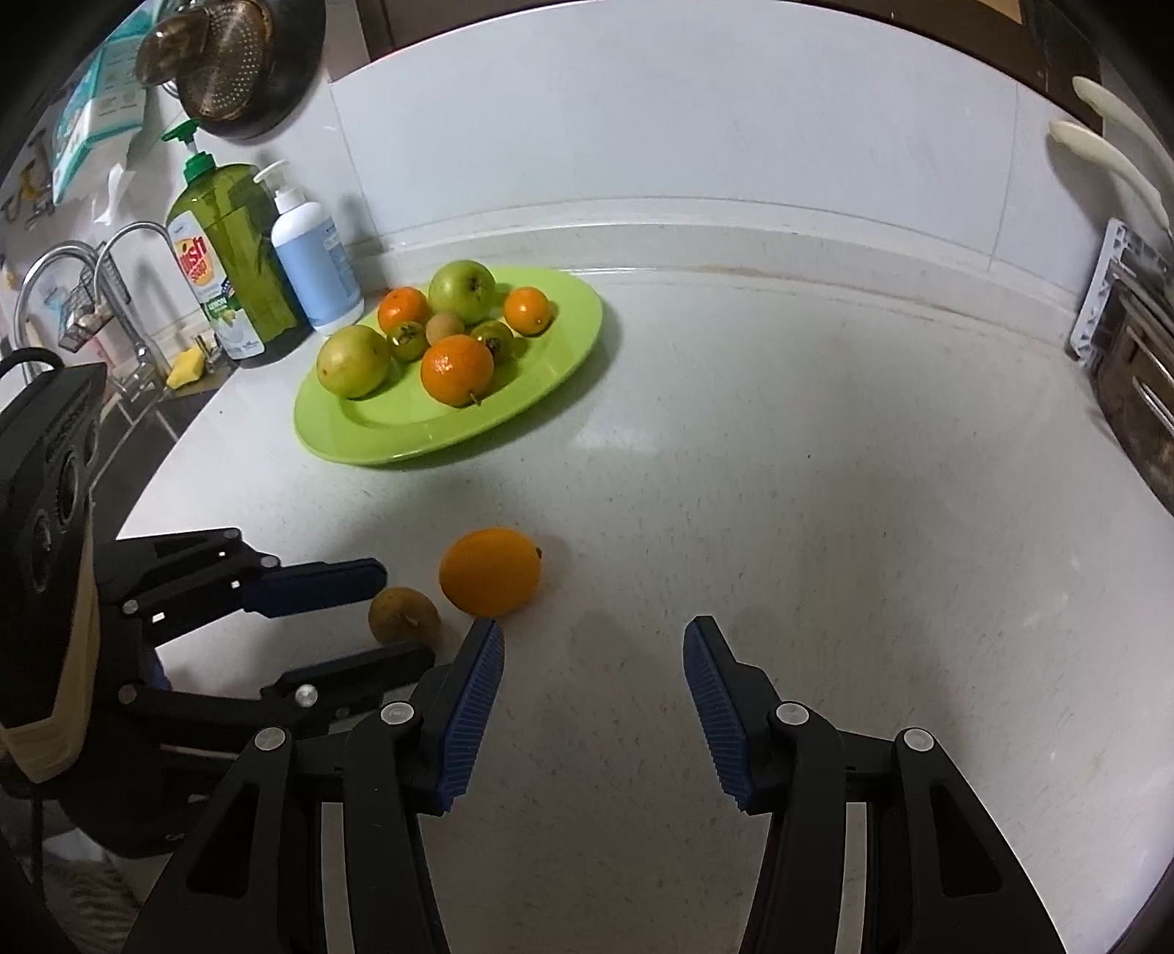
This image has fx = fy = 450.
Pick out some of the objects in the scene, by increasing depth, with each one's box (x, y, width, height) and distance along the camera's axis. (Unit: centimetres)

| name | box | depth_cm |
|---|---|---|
| orange fruit | [439, 527, 103, 91] | 15.4 |
| orange fruit | [420, 335, 75, 72] | 22.2 |
| green apple | [316, 325, 76, 74] | 24.2 |
| green plate | [294, 266, 308, 199] | 24.7 |
| small green fruit | [470, 321, 45, 44] | 25.0 |
| orange fruit | [503, 287, 50, 49] | 26.7 |
| small green fruit | [387, 321, 42, 42] | 27.3 |
| green apple | [428, 260, 68, 64] | 27.7 |
| orange fruit | [377, 287, 55, 48] | 28.7 |

